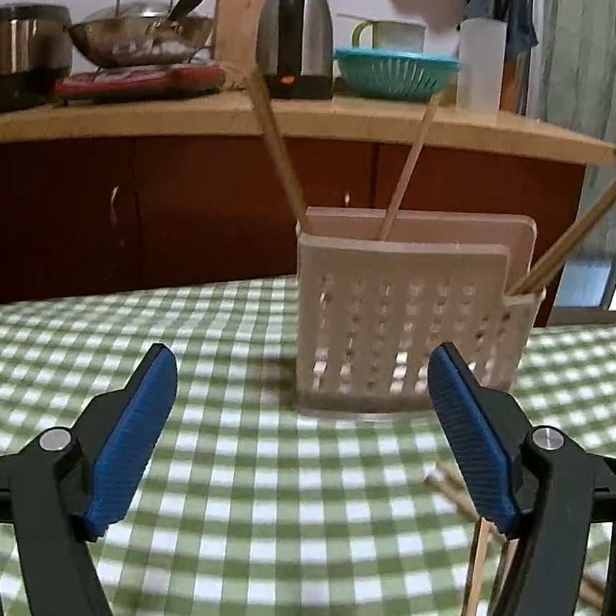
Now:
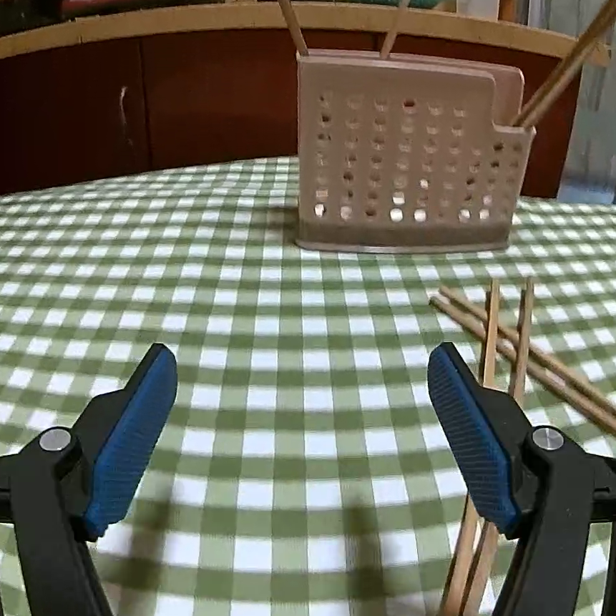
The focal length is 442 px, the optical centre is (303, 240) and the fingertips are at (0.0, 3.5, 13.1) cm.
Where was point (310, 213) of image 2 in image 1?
[307, 383]
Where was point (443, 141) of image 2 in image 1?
[449, 317]
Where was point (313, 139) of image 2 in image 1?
[314, 313]
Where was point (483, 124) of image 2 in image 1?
[492, 297]
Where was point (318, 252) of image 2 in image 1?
[315, 418]
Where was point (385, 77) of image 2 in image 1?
[391, 260]
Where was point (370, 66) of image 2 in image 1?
[376, 251]
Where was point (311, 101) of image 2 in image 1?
[312, 279]
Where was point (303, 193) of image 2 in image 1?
[301, 357]
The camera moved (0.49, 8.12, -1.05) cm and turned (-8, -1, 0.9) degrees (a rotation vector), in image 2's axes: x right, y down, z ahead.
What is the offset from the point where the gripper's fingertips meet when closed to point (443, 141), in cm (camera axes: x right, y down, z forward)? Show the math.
Same point in image 1: (449, 317)
Lens distortion: too large to triangulate
Depth by eye ≈ 29.6 cm
Right of the camera ≈ 9.9 cm
Down from the camera ≈ -7.0 cm
Offset = (right, down, depth) − fingertips = (9.9, -7.0, 29.6) − (0.0, 3.5, 13.1) = (9.9, -10.5, 16.5) cm
Is that point where the fingertips would close? no
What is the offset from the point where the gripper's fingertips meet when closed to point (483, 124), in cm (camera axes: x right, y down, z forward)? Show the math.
Same point in image 1: (492, 297)
Lens distortion: too large to triangulate
Depth by eye ≈ 29.0 cm
Right of the camera ≈ 12.9 cm
Down from the camera ≈ -8.3 cm
Offset = (right, down, depth) − fingertips = (12.9, -8.3, 29.0) − (0.0, 3.5, 13.1) = (12.9, -11.8, 15.9) cm
Is that point where the fingertips would close? no
